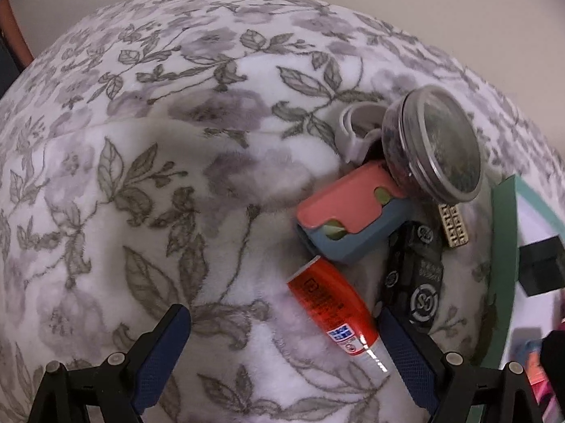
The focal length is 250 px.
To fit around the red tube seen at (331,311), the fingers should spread 25 mm.
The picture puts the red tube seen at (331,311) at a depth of 113 mm.
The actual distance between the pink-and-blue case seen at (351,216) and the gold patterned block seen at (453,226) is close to 77 mm.
